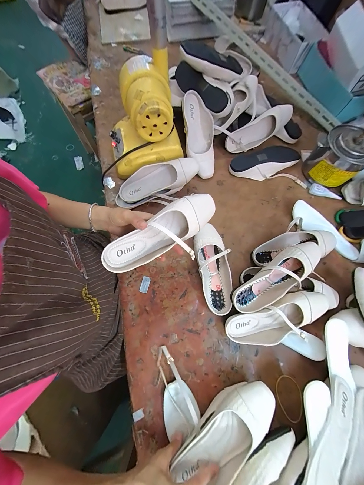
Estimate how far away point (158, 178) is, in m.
0.465
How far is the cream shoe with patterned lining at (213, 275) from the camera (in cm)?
43.8
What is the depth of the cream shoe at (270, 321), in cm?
38.2
